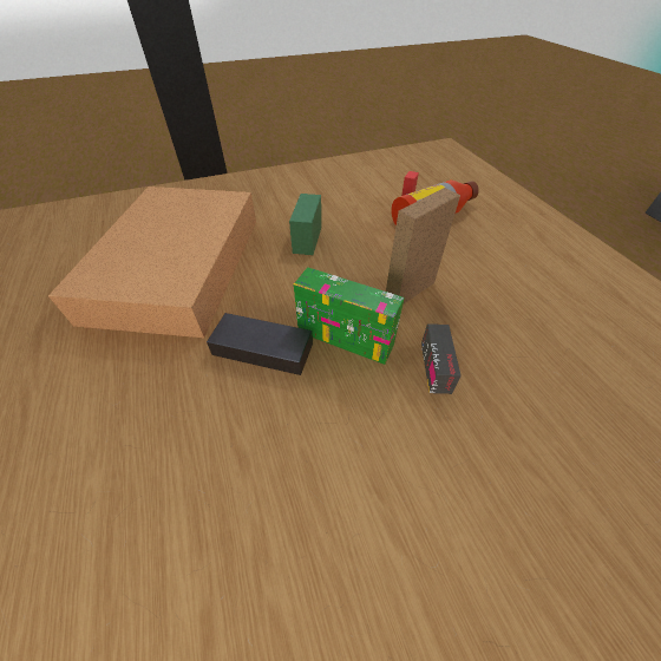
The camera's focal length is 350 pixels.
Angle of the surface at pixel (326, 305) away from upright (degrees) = 0
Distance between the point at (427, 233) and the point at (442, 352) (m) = 0.136
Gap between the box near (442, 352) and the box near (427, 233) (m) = 0.062
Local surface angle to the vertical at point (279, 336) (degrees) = 90
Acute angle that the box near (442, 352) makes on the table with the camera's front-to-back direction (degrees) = 2
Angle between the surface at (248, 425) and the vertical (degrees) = 90
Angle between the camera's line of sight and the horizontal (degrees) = 49
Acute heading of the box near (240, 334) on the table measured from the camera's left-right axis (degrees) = 15
